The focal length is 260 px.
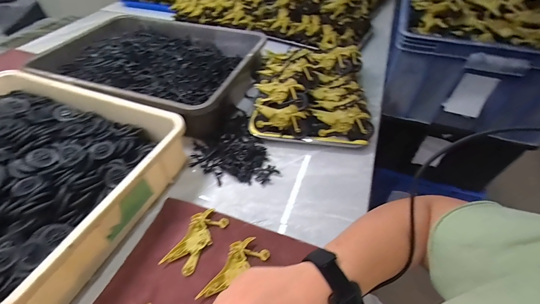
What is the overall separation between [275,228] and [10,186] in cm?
42.1

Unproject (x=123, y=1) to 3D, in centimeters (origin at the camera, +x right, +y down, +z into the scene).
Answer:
(-62.5, -64.1, 109.8)

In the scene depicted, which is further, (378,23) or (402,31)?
(378,23)

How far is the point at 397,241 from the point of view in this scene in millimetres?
294

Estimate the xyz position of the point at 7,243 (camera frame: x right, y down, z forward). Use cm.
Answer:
(-36.4, 12.7, 35.7)

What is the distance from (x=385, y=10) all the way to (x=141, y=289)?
3.921ft

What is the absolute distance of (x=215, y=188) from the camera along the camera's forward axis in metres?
0.480

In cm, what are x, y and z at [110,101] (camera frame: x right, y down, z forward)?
(-32.3, -10.3, 52.1)

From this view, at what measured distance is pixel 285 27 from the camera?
0.843 m

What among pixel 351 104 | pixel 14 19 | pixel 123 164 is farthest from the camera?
pixel 14 19

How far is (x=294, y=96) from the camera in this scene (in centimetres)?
52.5

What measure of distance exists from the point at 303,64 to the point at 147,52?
1.345 feet

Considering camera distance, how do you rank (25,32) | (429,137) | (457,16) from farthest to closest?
(25,32), (429,137), (457,16)

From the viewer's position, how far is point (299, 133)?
20.80 inches

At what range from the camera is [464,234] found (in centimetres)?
25.6

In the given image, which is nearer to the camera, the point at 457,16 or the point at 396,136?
the point at 457,16

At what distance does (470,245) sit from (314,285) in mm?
155

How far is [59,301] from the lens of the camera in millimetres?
340

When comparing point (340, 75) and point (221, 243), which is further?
point (340, 75)

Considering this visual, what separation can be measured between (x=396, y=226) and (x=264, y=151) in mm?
295

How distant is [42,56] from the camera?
25.39 inches

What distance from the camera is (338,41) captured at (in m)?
0.782

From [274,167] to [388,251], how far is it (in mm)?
263
